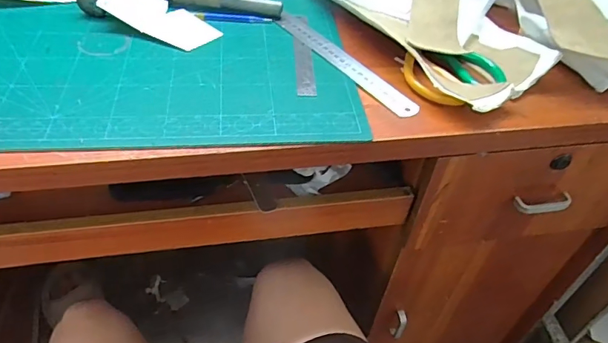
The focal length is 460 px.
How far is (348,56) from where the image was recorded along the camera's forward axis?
528 mm

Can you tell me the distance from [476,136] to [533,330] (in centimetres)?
53.3

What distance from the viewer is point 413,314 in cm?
73.3

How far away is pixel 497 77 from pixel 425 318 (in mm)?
411

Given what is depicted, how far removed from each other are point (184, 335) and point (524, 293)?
0.71 metres

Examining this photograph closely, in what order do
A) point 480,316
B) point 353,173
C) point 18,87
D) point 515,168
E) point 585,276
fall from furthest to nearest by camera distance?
point 480,316 > point 585,276 > point 353,173 > point 515,168 > point 18,87

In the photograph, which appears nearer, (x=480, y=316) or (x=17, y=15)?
(x=17, y=15)

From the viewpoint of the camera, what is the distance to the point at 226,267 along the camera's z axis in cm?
115.8

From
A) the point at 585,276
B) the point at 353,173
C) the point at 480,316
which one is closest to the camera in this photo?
the point at 353,173

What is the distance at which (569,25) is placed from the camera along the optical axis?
51.8cm

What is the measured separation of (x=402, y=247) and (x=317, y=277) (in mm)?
114

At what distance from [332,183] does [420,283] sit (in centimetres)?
23.0

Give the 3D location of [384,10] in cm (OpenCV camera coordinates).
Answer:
(10.2, -20.5, 59.4)

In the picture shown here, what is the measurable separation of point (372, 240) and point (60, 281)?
25.20 inches

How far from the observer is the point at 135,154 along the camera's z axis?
40.4 centimetres

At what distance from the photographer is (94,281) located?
0.95 m

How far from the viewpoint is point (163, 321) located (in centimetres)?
104.5

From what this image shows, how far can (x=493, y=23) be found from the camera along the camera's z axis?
0.58 meters

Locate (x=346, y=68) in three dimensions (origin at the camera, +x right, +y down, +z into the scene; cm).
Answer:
(4.7, -11.3, 51.5)

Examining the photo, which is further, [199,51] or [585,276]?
[585,276]

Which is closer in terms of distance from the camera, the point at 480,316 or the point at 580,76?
the point at 580,76

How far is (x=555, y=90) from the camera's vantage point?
514 millimetres

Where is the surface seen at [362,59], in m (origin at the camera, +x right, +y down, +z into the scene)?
(0.068, -0.130, 0.540)
